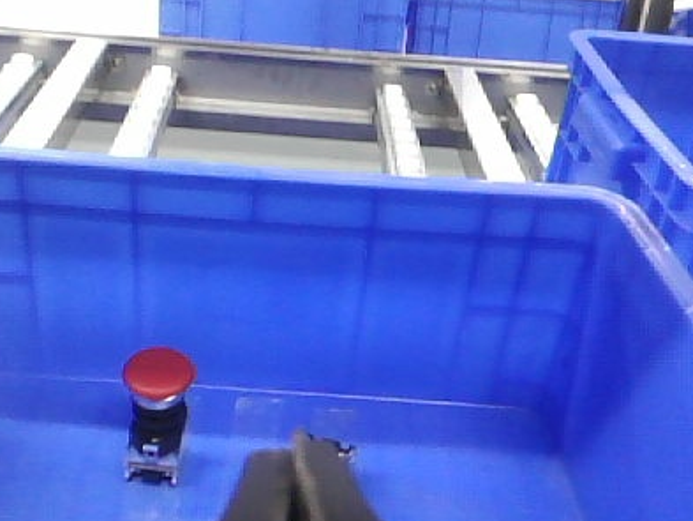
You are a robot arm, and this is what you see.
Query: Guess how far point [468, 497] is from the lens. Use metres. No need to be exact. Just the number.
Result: 0.52
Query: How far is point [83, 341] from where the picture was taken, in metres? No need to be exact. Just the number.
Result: 0.54
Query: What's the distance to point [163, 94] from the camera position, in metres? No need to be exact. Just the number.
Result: 1.06
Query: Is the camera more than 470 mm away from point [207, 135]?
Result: yes
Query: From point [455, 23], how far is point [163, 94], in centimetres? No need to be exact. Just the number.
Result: 94
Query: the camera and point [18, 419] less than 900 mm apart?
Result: yes
